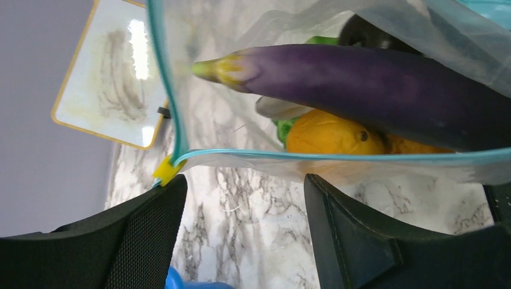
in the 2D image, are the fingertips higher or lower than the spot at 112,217 higher
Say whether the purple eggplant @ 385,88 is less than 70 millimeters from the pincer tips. nope
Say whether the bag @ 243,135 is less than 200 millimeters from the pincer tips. nope
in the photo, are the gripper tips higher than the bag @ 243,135 nope
